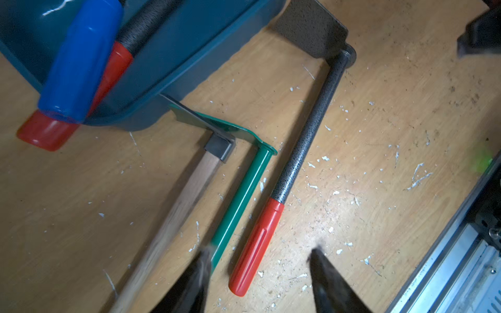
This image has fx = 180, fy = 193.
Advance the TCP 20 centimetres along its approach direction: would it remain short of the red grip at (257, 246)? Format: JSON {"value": false}
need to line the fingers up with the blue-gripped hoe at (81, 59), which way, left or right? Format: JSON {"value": "left"}
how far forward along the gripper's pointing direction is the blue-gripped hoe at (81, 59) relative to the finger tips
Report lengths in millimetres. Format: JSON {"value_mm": 93}
